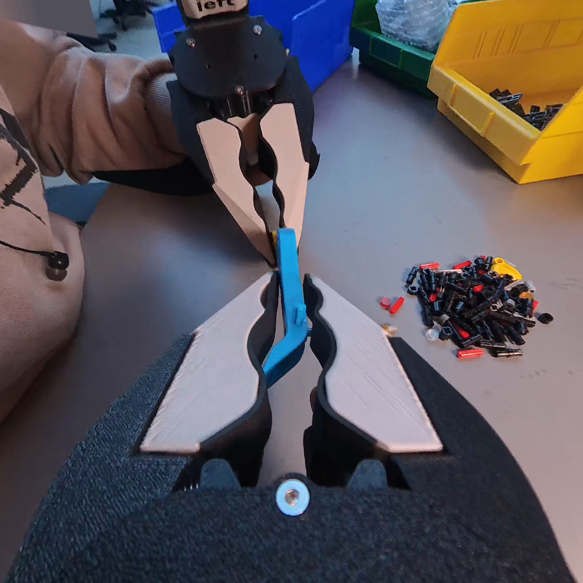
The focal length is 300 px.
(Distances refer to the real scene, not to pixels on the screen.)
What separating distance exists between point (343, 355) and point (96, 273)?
0.263m

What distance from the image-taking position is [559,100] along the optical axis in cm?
40.9

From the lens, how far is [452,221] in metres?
0.280

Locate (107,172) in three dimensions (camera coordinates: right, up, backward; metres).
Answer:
(-0.207, 0.133, -0.347)

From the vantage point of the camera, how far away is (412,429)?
0.065m

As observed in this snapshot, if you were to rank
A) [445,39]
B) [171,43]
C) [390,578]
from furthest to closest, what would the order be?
[171,43] > [445,39] > [390,578]

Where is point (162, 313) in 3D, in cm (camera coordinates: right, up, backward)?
(-10.1, -1.9, -23.6)

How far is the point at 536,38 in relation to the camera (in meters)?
0.378

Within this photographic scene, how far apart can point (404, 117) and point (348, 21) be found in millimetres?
217

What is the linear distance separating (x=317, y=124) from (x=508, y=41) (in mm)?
247

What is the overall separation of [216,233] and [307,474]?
0.719 feet

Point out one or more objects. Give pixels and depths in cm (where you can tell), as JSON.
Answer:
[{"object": "sleeve", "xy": [95, 111], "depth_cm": 30.3}, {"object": "green bin", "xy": [383, 42], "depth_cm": 45.6}, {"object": "blue bin", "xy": [310, 19], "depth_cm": 38.2}, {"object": "yellow bin", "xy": [556, 104]}]

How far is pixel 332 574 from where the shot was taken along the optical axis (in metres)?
0.041

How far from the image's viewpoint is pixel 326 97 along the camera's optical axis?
46.8 centimetres

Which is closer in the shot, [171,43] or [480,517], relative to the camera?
[480,517]

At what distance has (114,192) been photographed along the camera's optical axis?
0.344m

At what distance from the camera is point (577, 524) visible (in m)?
0.139

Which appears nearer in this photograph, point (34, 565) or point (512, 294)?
point (34, 565)
